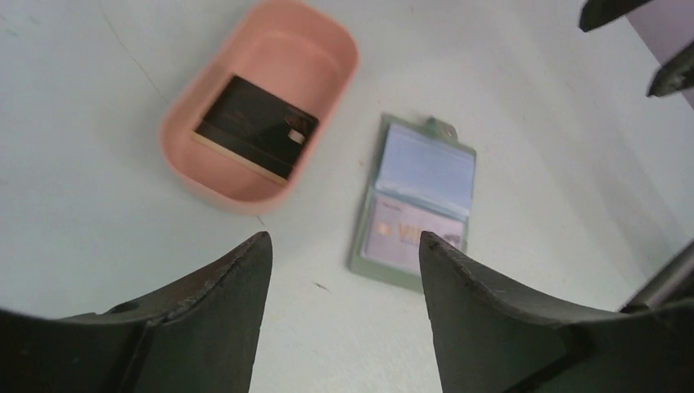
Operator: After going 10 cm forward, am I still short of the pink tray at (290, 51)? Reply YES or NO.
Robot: YES
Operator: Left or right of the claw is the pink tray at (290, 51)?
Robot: left
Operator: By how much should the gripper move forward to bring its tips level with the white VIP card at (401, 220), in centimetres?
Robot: 9.9 cm
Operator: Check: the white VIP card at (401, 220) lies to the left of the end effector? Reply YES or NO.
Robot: NO
